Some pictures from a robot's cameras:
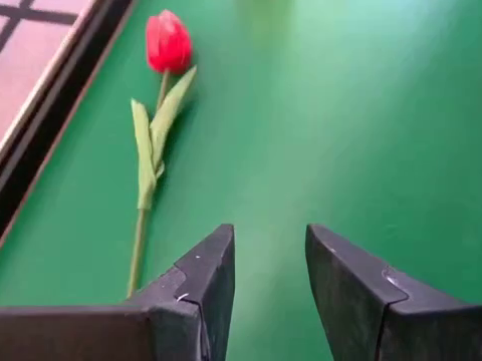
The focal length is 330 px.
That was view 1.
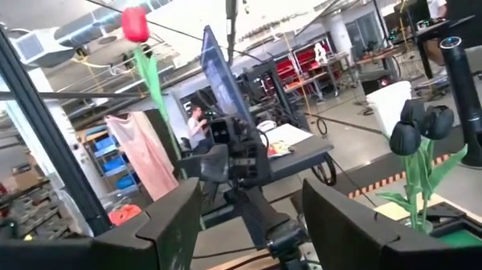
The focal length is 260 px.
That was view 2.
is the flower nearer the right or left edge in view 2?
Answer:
right
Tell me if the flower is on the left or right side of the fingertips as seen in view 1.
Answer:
left
